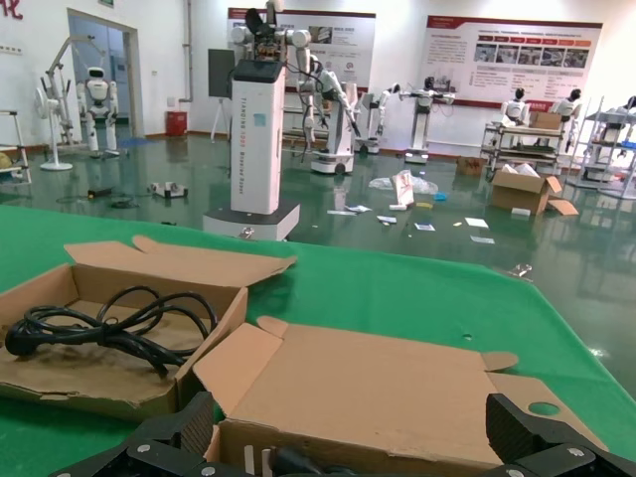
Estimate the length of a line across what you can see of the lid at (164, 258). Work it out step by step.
Real size ≈ 30.8 cm
Edges: (68, 245), (274, 274)
Size in the image = sqrt((274 - 68)^2 + (274 - 245)^2) = 208 px
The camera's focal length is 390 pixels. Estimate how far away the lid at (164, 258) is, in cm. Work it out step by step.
Depth = focal length * real size / size in the image = 390 * 30.8 / 208 = 57.8 cm
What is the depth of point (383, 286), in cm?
63.7
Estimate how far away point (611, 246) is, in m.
3.391
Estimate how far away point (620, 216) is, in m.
4.466
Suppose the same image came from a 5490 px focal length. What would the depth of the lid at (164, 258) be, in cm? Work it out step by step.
Depth = focal length * real size / size in the image = 5490 * 30.8 / 208 = 812.9 cm
